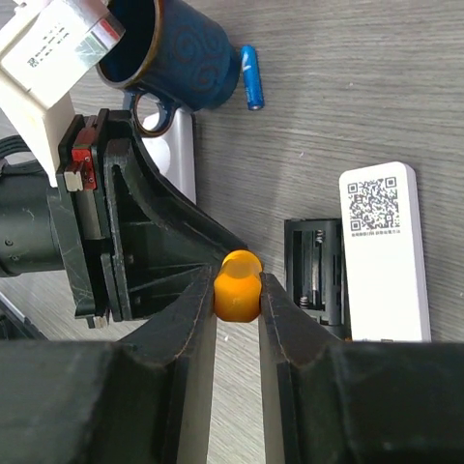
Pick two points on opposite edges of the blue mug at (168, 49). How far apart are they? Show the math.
Actual size ≈ 7.6 cm
Endpoints: (113, 87), (212, 21)
Size in the image = sqrt((212 - 113)^2 + (87 - 21)^2) = 119 px
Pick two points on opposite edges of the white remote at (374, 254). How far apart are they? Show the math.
Actual size ≈ 3.7 cm
Endpoints: (345, 257), (422, 250)
Size in the image = sqrt((422 - 345)^2 + (257 - 250)^2) = 77 px
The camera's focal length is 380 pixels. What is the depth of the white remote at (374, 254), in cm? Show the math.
Distance from the camera = focal length * actual size / size in the image = 380 * 3.7 / 77 = 18.3 cm
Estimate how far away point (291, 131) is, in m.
0.24
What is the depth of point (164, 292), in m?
0.22
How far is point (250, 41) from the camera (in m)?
0.26
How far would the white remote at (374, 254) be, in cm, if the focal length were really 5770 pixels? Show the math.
Distance from the camera = focal length * actual size / size in the image = 5770 * 3.7 / 77 = 277.3 cm
